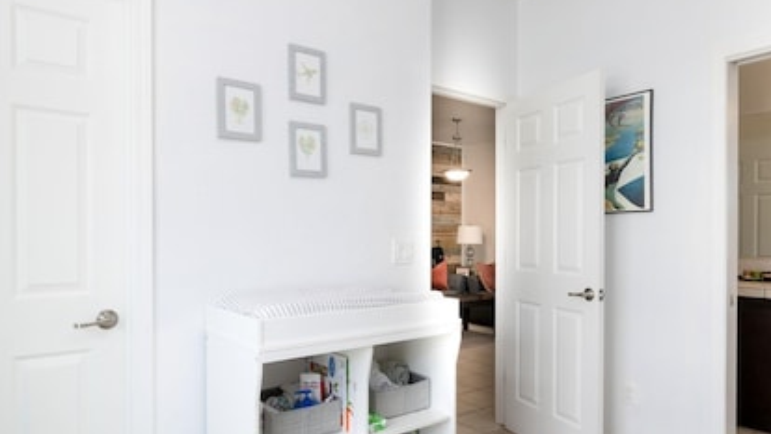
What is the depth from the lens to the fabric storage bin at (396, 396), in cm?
204.7
